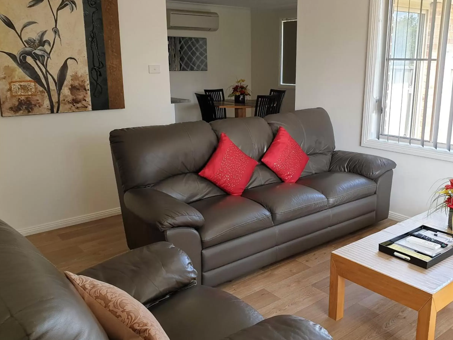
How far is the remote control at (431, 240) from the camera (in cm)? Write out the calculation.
Edge pixels: (412, 233), (447, 246)
True size across the line of sight ~ 21.2 cm
Size in the image = sqrt((447 - 412)**2 + (246 - 233)**2) = 37 px
Focal length ~ 420 px
Distance = focal length * true size / size in the image = 420 * 21.2 / 37 = 240.6 cm
